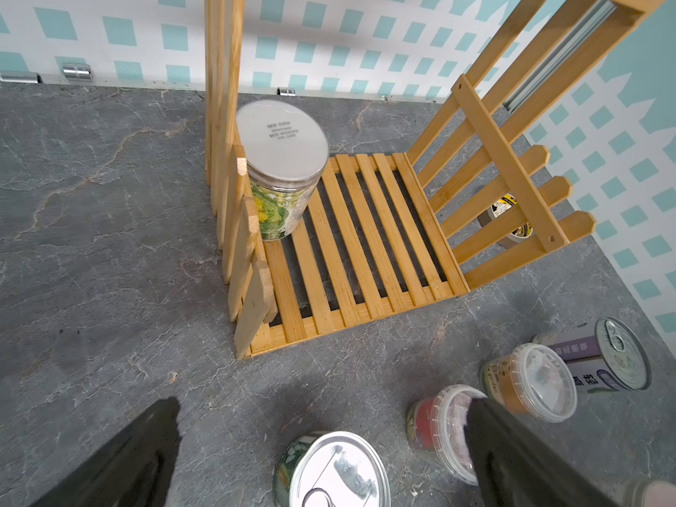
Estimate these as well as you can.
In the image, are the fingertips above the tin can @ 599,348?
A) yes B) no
B)
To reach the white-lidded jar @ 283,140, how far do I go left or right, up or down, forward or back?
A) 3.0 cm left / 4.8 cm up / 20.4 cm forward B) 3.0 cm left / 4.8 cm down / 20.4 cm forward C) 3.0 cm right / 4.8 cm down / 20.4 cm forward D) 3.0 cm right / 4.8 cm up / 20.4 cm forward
A)
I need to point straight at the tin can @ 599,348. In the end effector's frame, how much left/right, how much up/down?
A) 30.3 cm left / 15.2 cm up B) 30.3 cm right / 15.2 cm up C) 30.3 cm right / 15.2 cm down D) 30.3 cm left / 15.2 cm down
C)
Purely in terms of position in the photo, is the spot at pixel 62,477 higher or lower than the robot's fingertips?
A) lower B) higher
A)
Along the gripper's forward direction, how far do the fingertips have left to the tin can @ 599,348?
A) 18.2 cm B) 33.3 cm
A)
